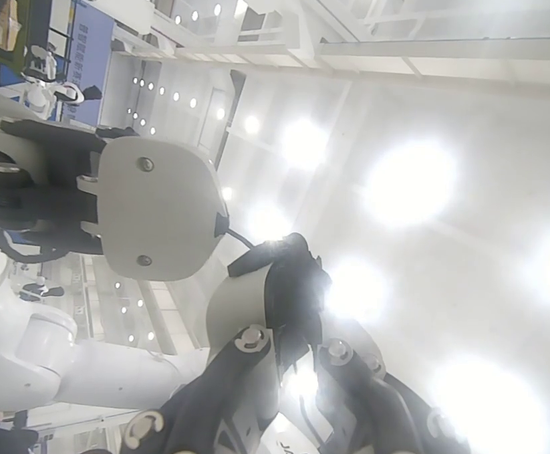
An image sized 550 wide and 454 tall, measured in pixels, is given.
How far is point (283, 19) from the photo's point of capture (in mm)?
5483

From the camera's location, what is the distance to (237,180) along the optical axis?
649.8 centimetres

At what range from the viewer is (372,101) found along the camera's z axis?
198.07 inches

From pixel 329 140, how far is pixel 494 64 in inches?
95.11

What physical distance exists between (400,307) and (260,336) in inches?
189.87

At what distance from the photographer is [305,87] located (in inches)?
229.78

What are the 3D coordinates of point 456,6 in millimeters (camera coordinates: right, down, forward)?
(2362, -2762, 4150)

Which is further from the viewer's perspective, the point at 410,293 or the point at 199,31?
the point at 199,31

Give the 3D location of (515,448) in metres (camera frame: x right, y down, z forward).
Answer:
(3.300, 3.027, 3.345)

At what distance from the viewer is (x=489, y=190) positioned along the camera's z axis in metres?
3.77

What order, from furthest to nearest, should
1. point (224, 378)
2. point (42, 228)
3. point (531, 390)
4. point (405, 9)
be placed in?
point (405, 9), point (531, 390), point (42, 228), point (224, 378)

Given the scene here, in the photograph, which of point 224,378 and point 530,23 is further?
point 530,23

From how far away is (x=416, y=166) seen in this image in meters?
4.39

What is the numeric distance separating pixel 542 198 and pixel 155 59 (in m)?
7.32

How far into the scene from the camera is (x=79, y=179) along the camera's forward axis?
116 millimetres

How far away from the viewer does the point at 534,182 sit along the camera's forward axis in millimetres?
3490

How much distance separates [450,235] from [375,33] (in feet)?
11.22
